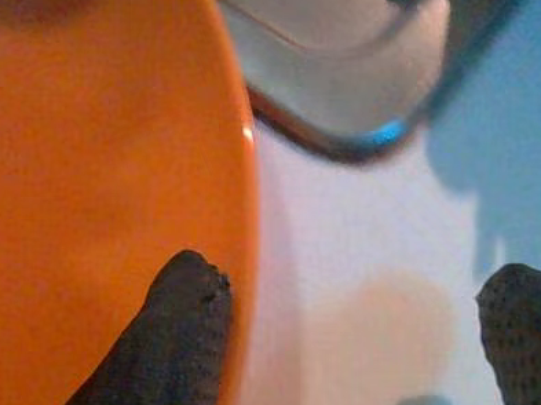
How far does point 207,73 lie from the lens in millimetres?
129

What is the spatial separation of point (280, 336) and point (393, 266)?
0.033 meters

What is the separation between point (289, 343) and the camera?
128 mm

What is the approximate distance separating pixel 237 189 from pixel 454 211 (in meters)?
0.059

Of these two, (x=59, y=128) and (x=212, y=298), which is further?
(x=59, y=128)

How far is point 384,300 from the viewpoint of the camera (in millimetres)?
132

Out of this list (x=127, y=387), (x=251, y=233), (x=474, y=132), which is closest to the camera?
(x=127, y=387)

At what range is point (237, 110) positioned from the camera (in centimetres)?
12.4

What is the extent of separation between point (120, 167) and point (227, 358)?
53mm

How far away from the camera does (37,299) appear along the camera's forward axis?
4.87 inches

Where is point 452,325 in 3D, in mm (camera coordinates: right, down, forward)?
(44, 30, 130)

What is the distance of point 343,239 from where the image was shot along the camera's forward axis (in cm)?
13.7

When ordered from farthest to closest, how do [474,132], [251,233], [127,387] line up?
[474,132] > [251,233] > [127,387]

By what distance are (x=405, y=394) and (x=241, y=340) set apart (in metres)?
0.043

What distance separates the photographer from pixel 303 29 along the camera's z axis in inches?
6.23

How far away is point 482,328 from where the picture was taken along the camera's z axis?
0.323 ft

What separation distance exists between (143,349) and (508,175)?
11.2cm

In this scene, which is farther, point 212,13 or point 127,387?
point 212,13

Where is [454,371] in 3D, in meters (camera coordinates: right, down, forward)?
(0.043, 0.040, 0.127)

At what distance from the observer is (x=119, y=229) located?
127 millimetres

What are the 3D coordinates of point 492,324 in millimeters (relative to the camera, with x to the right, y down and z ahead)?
(38, 21, 94)

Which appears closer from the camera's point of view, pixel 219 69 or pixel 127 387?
pixel 127 387
